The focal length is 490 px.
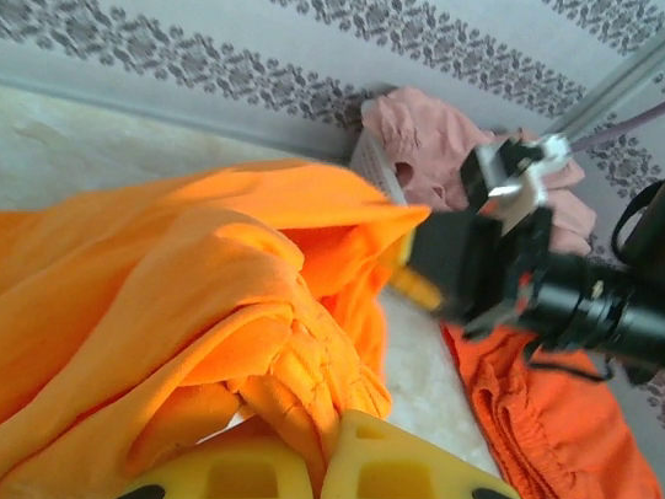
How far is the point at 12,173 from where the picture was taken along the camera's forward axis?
42.7 cm

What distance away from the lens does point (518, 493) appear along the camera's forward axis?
20.58 inches

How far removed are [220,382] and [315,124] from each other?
64.9cm

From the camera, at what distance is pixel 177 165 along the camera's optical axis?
544 mm

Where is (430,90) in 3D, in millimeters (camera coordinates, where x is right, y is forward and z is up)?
(141, 707, 229)

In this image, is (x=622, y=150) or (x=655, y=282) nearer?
(x=655, y=282)

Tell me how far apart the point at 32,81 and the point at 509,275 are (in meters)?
0.51

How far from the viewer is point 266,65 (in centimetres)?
58.7

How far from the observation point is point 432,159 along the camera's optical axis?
73.1cm

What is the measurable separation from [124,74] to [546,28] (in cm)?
55.3

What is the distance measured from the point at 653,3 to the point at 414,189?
0.42 m

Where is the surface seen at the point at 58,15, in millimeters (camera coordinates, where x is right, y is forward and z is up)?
(-269, 465, 230)

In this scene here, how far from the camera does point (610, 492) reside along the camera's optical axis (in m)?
0.56

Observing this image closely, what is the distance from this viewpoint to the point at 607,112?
81.6 cm

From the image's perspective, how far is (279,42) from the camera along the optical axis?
0.57 m

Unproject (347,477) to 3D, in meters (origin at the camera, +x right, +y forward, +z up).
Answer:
(0.002, 0.067, -0.032)

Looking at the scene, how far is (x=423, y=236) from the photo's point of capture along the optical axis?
288mm

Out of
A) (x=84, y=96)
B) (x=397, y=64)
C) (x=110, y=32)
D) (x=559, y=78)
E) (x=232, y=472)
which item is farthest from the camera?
(x=559, y=78)

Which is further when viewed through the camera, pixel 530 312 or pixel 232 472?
pixel 530 312

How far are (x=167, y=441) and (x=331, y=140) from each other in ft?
2.23

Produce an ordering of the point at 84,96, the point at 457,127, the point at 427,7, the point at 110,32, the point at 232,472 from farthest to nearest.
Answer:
the point at 457,127
the point at 427,7
the point at 84,96
the point at 110,32
the point at 232,472

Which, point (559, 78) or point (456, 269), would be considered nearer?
point (456, 269)

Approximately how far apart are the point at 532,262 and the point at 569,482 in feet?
1.28
